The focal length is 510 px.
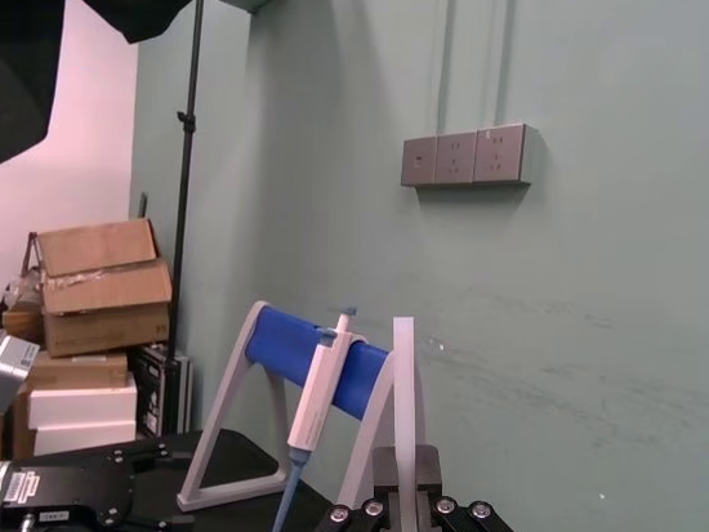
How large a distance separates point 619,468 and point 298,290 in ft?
2.710

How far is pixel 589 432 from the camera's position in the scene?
68.2 cm

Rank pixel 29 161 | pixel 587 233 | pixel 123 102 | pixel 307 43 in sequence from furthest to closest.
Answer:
pixel 123 102, pixel 29 161, pixel 307 43, pixel 587 233

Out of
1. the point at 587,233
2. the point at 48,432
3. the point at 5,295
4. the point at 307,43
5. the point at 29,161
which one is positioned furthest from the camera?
the point at 29,161

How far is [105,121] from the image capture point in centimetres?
246.8

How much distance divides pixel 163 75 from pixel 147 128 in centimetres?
26.4

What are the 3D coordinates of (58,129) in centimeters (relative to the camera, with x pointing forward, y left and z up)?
(236.8, 134.7, 62.3)

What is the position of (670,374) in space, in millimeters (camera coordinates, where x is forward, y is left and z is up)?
(608, -394, -135)

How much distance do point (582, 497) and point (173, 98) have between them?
206.0cm

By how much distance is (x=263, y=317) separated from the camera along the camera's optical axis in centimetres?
66.1

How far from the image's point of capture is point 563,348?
2.364 ft

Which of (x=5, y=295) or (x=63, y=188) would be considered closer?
(x=5, y=295)

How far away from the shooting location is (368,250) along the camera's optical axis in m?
1.073

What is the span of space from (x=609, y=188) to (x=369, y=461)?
0.500 meters

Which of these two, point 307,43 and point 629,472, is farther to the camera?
point 307,43

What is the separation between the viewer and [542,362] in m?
0.745

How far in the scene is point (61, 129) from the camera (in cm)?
237.1

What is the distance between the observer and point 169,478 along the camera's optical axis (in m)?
0.720

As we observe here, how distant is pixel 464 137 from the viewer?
83.8 cm

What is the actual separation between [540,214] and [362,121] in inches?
19.58

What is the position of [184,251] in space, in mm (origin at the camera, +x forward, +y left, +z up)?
(1882, 618, 51)

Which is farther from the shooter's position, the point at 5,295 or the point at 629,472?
the point at 5,295

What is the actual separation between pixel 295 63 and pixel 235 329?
0.776 metres
